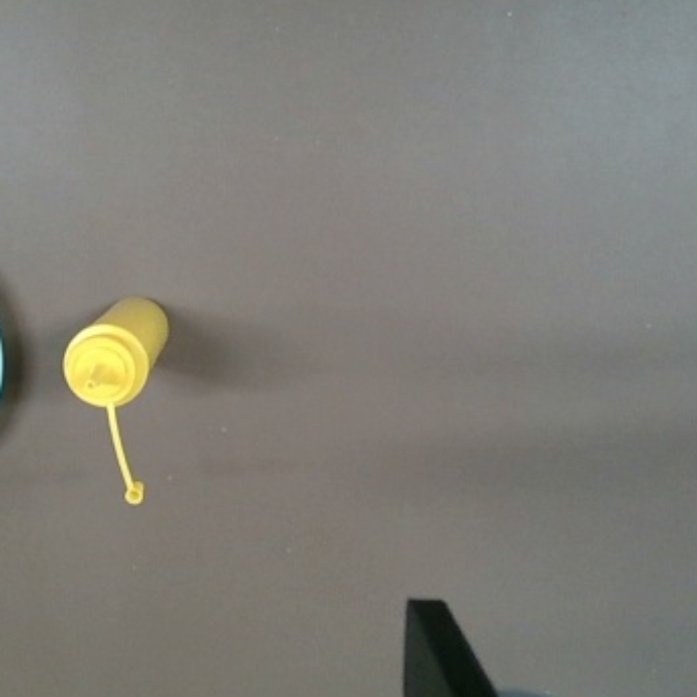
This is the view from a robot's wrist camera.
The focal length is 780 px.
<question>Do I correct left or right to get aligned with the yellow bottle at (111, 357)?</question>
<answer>Hmm, left.</answer>
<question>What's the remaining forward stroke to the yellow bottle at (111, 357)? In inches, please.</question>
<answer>Close to 10.4in.</answer>
